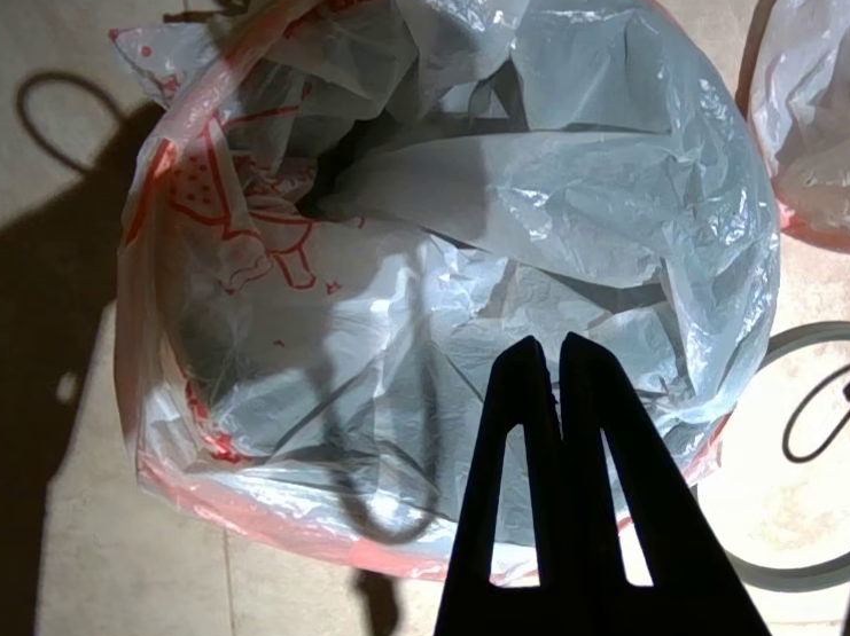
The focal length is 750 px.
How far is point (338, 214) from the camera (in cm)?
35.6
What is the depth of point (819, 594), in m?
0.717
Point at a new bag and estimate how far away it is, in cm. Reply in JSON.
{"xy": [488, 272], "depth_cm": 36.3}
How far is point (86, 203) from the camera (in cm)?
55.4
